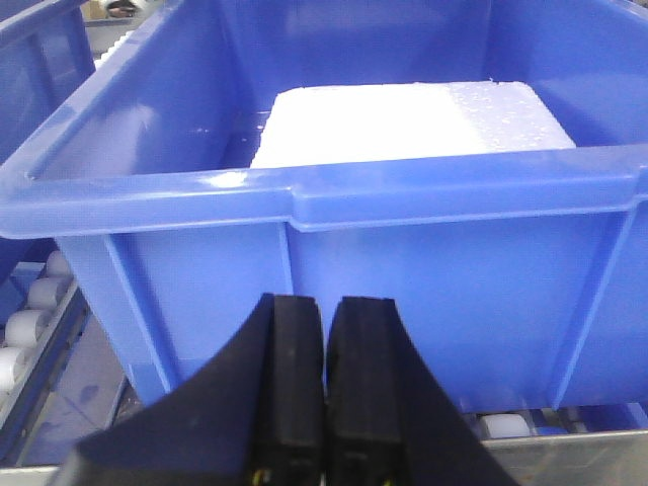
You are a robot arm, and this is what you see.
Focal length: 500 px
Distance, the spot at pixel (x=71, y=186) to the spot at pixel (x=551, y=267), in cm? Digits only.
19.0

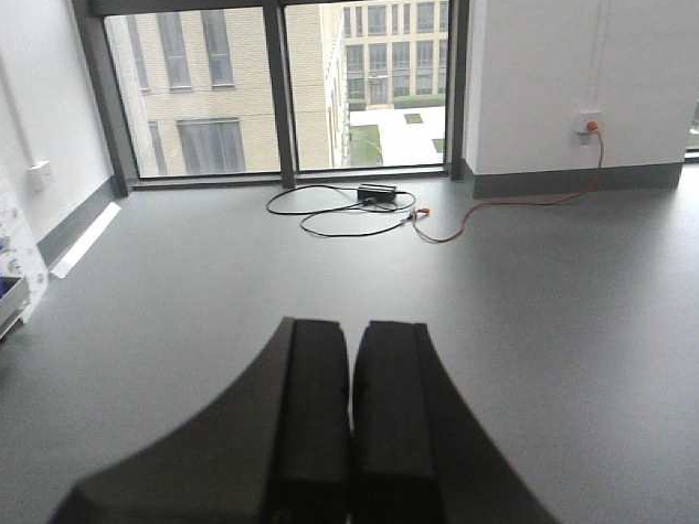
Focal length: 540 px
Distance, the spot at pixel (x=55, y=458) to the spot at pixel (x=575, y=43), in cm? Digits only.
213.3

